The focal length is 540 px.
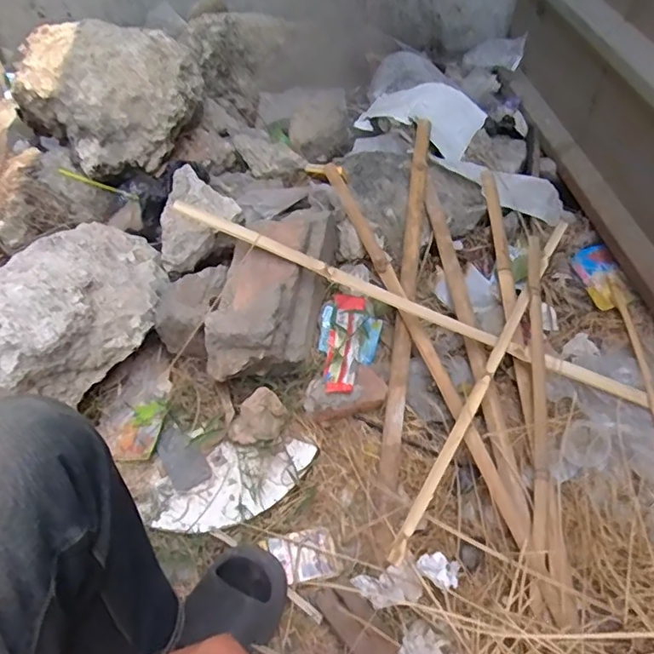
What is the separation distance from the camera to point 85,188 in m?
1.104

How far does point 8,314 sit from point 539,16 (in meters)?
1.266

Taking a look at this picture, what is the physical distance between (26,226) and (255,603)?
79.4 centimetres

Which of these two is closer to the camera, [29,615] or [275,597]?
[29,615]

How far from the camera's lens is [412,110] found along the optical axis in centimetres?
122.6

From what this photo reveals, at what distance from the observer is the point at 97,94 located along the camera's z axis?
3.387 ft

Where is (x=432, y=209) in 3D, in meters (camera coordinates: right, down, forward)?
(0.207, -0.232, 1.068)

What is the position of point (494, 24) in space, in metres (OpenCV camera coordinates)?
(0.432, -0.782, 1.403)

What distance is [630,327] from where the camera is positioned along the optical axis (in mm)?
950

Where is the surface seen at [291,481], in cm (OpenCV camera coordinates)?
(-5.5, 24.0, 84.3)

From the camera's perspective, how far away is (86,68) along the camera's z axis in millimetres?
1067

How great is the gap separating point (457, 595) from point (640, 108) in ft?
2.977

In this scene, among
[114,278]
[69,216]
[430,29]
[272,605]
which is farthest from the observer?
[430,29]

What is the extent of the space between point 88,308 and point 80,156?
37.9 cm

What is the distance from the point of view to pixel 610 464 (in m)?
0.822

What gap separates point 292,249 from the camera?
0.908 metres

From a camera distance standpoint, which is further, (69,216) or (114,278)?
(69,216)

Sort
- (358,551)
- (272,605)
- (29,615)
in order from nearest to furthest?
1. (29,615)
2. (272,605)
3. (358,551)

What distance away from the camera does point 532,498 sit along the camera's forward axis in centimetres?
77.4

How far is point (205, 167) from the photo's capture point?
1.190 m

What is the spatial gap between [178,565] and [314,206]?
0.661 m

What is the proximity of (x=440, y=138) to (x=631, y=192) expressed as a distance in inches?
16.30
